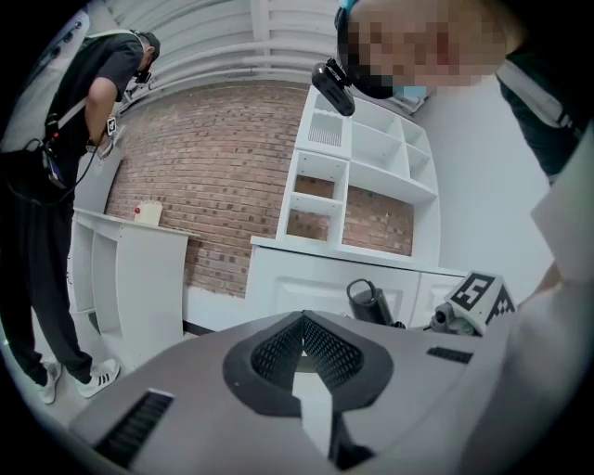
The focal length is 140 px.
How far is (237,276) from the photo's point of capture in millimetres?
866

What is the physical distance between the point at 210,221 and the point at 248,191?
0.341m

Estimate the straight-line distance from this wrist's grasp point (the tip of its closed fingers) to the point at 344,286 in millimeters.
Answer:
173

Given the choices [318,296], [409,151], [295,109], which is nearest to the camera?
[318,296]

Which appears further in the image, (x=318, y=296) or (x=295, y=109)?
(x=295, y=109)

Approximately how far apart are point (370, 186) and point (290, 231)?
626 mm

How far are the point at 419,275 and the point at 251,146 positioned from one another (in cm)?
123.8

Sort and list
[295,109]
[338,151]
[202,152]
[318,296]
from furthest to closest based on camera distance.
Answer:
[295,109] → [202,152] → [338,151] → [318,296]

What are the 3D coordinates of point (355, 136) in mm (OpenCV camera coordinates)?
(385, -687, 783)

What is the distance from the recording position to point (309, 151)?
0.637 meters

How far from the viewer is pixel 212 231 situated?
0.876m

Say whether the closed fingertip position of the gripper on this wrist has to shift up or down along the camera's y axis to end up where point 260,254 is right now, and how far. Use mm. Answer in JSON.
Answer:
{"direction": "up", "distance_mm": 22}

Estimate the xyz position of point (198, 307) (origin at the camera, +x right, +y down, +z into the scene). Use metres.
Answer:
(-0.717, 0.500, 0.814)

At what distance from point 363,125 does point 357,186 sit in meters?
0.398

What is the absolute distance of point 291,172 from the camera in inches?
24.93

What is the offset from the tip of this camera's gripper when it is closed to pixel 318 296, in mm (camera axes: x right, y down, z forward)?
(32, 60, 146)

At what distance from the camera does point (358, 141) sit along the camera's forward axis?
32.10 inches

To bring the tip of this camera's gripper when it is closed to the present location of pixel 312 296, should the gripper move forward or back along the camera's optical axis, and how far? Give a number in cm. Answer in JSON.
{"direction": "forward", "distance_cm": 14.6}

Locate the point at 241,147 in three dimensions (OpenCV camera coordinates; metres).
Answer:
(-0.440, -0.706, 0.934)

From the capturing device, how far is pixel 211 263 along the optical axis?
858 mm

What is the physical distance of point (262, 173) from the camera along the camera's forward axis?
93.0 cm

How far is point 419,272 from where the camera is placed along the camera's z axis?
0.266 meters

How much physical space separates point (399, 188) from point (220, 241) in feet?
4.089

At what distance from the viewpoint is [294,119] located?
983mm

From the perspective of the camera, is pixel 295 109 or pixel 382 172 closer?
pixel 382 172

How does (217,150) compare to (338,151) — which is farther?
(217,150)

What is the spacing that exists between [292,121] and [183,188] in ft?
3.468
